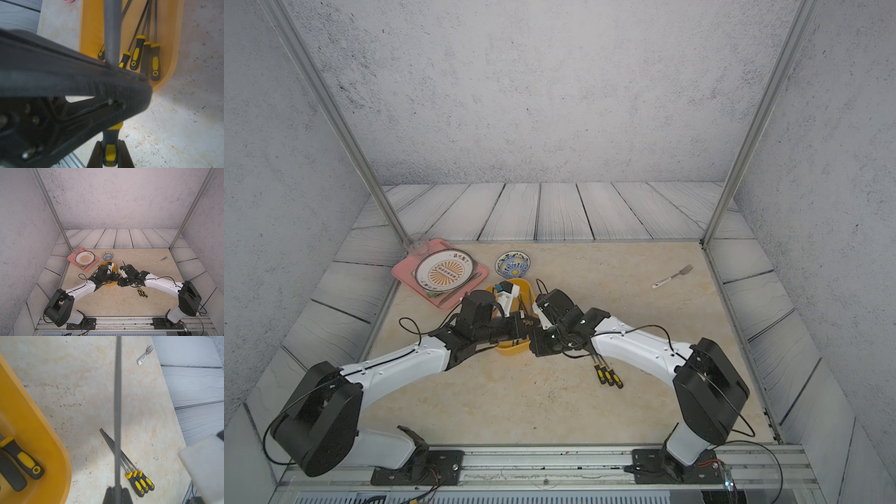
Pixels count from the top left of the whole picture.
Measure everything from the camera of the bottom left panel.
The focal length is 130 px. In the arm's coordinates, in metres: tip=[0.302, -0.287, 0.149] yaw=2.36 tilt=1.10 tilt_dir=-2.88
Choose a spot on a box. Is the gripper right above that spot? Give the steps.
Box: at (34, 417)
Going straight down, the gripper lands at: (64, 483)
Gap right in the picture: about -0.042 m
Gap up in the picture: about 0.061 m
Picture right, in the arm's axes = (cos(yaw), sin(yaw)) = (cos(2.36), sin(2.36)) = (-0.710, 0.704)
Picture up, in the arm's axes = (-sin(yaw), cos(yaw)) = (-0.704, -0.710)
Move = gap right * picture right + gap up * picture up = -0.042 * (-0.710, 0.704) + 0.061 * (-0.704, -0.710) = (-0.013, -0.073) m
Target = tip + move = (0.302, -0.287) + (-0.013, -0.073) = (0.289, -0.360) m
Distance to move = sqrt((-0.013)^2 + (-0.073)^2) = 0.074 m
Lined up (within 0.02 m)? 0.074 >= 0.02, so no
